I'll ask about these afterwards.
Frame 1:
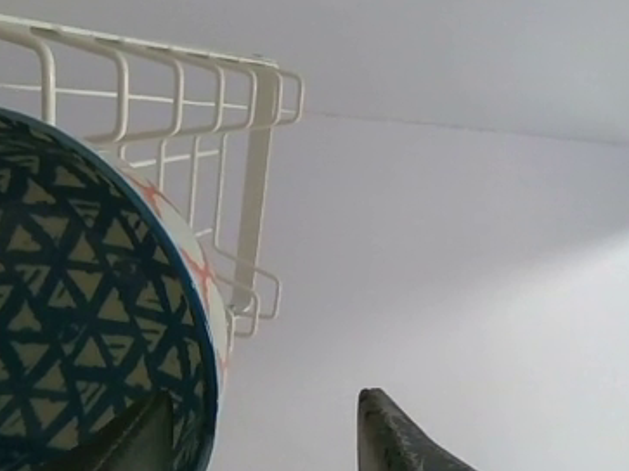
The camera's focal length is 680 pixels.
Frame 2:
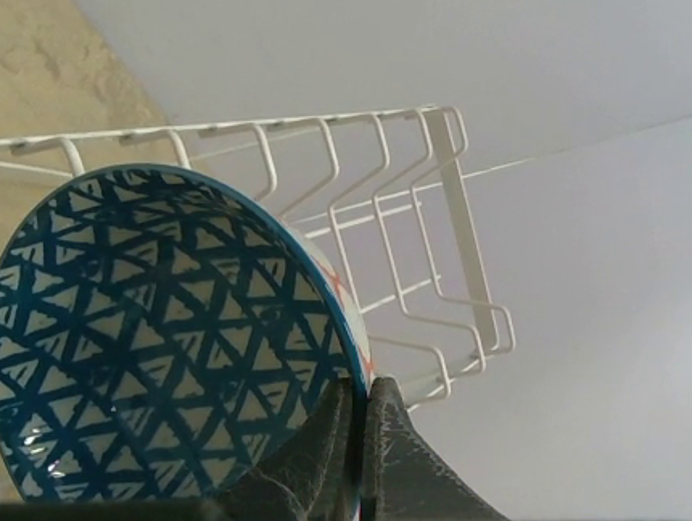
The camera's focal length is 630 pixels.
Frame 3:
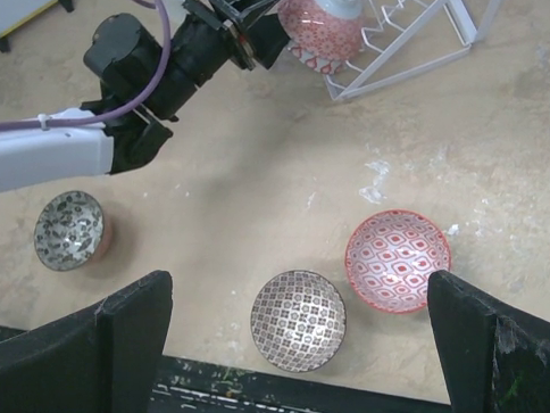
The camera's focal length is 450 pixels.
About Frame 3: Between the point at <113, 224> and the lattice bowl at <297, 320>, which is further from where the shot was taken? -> The point at <113, 224>.
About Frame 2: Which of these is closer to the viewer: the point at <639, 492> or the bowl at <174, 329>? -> The bowl at <174, 329>.
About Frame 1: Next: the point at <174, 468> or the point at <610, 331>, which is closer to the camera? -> The point at <174, 468>.
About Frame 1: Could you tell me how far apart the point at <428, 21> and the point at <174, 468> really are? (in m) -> About 0.509 meters.
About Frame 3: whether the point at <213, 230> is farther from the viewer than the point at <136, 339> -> Yes.
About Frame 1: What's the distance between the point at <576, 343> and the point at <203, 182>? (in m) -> About 0.522 meters.
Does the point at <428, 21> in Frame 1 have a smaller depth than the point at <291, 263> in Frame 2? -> No.
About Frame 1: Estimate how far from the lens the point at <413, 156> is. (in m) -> About 0.820 meters.
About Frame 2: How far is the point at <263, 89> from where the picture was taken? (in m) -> About 0.549 meters.
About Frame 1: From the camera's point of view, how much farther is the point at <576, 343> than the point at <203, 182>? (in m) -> About 0.161 meters.
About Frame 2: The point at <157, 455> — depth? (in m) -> About 0.185 meters.
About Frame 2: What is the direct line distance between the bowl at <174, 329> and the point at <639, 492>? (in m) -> About 0.629 meters.
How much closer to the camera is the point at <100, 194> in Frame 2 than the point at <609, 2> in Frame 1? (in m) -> 0.390 meters.
